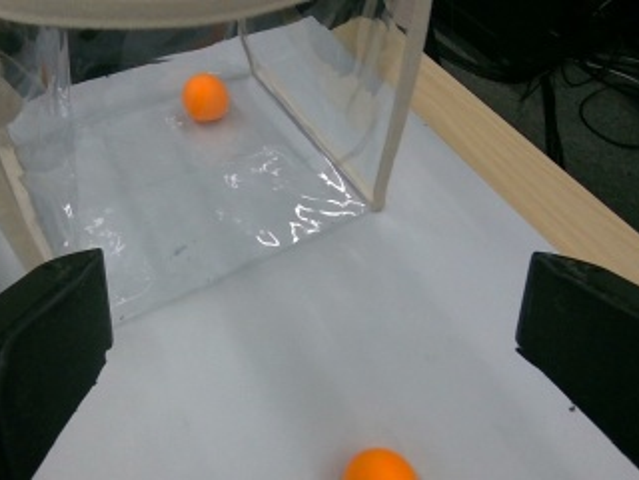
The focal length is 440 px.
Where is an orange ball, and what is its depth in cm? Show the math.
Pixel: (204, 97)
Edge pixels: (182, 97), (228, 97)
Size in pixels = 228 - 182 = 46 px
Physical size ≈ 4.2 cm
Depth = focal length × physical size / size in pixels = 440 × 4.2 / 46 = 40.2 cm
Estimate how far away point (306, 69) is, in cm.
44.8
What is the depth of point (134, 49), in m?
0.413
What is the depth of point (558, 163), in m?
1.260
